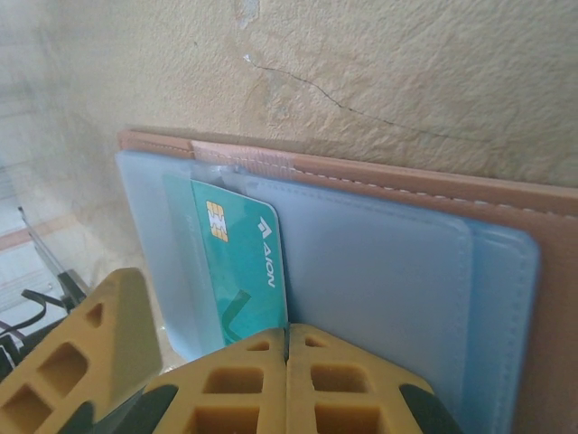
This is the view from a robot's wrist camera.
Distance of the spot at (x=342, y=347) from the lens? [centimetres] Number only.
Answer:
7.8
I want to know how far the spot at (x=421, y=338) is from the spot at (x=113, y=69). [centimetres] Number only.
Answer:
13.8
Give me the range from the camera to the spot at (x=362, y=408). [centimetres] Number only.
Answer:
5.9
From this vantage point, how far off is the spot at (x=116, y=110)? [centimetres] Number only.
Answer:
14.7
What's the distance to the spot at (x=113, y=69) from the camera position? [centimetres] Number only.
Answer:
13.4
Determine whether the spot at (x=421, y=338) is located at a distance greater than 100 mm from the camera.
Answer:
No
